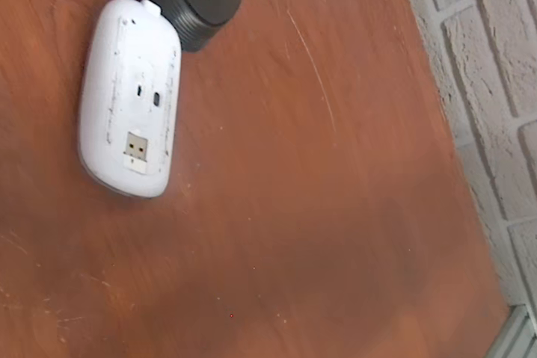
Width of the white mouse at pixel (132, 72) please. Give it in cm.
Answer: The white mouse at pixel (132, 72): about 5.4cm.
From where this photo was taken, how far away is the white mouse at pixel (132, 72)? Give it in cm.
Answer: The camera is 28.2cm from the white mouse at pixel (132, 72).
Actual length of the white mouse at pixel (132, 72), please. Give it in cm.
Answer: It's about 11.1cm long.
